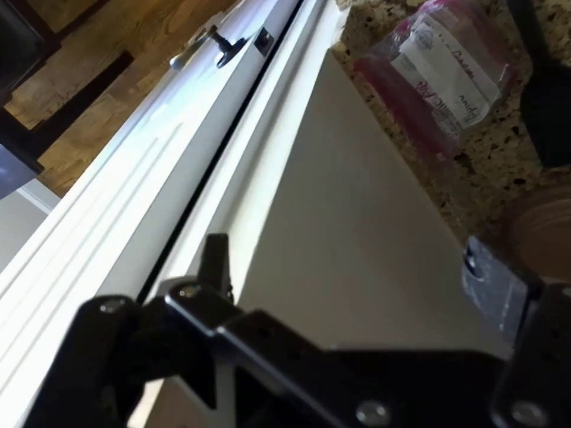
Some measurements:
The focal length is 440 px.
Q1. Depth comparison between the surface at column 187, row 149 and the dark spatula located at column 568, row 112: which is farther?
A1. the dark spatula located at column 568, row 112

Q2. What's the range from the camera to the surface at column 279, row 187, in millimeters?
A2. ~387 mm

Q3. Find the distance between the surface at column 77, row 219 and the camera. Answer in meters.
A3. ~0.72 m

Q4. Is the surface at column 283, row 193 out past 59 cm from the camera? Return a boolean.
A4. false

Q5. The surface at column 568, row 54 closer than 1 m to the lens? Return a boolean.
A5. true

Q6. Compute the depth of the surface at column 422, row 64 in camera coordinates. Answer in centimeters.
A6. ~56 cm

